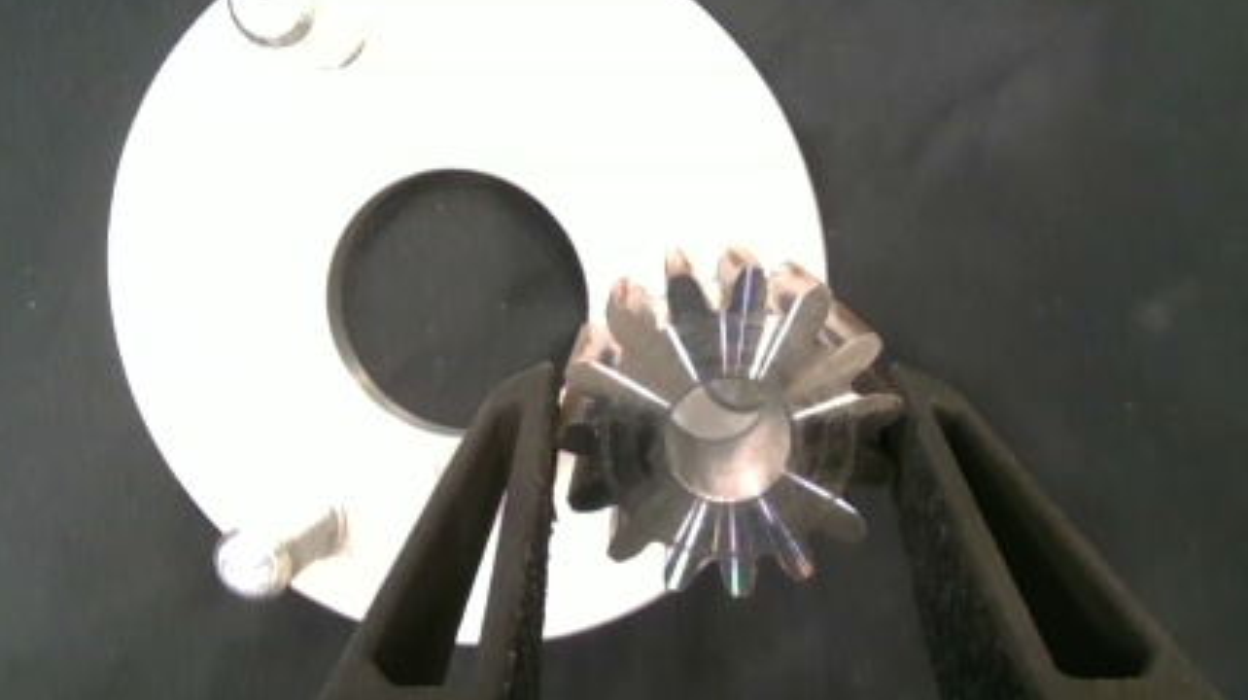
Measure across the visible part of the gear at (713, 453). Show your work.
Real size ≈ 4.0 cm
Edge pixels: (673, 588), (767, 276)
Size in pixels = √((767 − 673)² + (588 − 276)²) = 326 px
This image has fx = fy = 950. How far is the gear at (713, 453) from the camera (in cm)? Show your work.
Depth = focal length × real size ÷ size in pixels = 950 × 4.0 ÷ 326 = 11.7 cm
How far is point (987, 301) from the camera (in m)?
0.179
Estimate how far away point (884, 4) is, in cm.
16.9
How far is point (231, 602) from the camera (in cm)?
20.9
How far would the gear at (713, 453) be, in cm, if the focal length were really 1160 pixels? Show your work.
Depth = focal length × real size ÷ size in pixels = 1160 × 4.0 ÷ 326 = 14.2 cm
